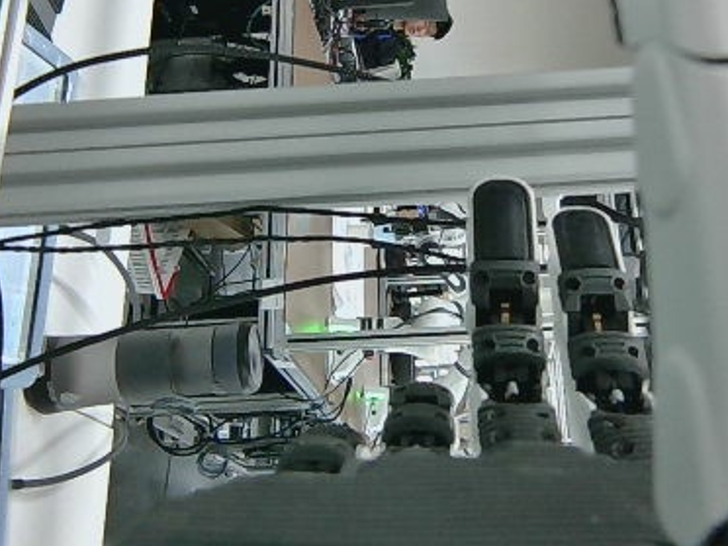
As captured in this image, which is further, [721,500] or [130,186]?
[130,186]

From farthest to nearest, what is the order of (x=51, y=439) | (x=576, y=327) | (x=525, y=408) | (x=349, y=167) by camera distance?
(x=51, y=439), (x=349, y=167), (x=576, y=327), (x=525, y=408)

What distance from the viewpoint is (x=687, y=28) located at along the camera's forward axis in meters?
0.070

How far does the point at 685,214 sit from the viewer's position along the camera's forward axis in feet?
0.231

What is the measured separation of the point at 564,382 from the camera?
0.207 m

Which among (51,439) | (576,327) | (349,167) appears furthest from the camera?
(51,439)

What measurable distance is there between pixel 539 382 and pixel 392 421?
3.3 cm

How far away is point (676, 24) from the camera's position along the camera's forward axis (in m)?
0.071

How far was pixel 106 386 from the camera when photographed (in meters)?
0.960

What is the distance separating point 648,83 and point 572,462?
43 millimetres

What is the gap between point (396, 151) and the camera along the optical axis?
1.526 ft

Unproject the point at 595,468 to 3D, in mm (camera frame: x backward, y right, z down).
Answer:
(-95, 24, 20)

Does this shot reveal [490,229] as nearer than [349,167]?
Yes

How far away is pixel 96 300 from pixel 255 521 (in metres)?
1.077

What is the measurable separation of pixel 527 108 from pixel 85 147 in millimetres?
232

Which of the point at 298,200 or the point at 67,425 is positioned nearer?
the point at 298,200

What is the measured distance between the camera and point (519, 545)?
0.266ft

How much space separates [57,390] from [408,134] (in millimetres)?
620

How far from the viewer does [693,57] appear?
7.0 cm

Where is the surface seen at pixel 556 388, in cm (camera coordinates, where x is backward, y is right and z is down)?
(-20.8, 4.4, 2.6)

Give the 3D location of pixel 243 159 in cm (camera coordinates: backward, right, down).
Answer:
(-47.3, -6.2, -5.9)

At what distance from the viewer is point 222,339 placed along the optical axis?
3.120 feet
